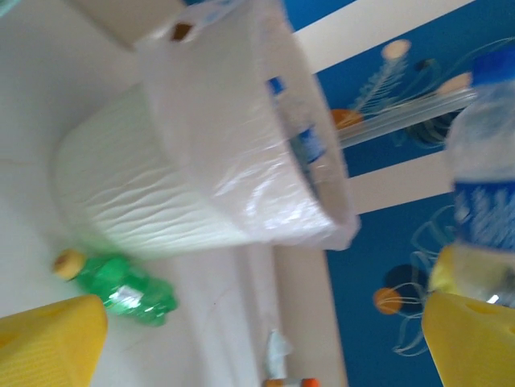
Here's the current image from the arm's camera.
Would nudging the green bottle @ <127, 292> a little to the left in the camera's view make the gap between the green bottle @ <127, 292> and the gripper larger or smaller?
Answer: larger
A hand reaching in from which edge of the photo is more likely to knock the yellow cap @ <70, 261>, left or right?
Answer: left
